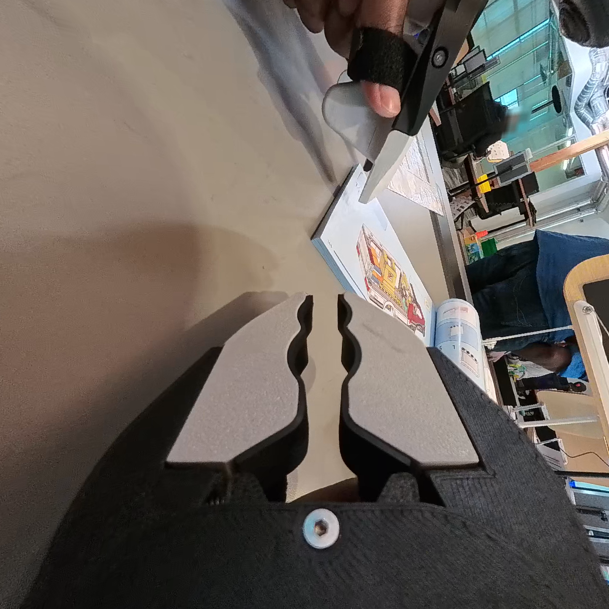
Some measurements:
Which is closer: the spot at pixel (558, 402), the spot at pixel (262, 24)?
spot at pixel (262, 24)

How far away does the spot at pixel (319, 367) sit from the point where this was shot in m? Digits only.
0.170

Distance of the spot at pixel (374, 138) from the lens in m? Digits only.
0.196

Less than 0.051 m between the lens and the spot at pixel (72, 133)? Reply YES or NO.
NO.

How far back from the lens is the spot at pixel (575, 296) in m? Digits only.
0.442

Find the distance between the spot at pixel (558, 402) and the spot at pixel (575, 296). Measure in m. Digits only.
1.392

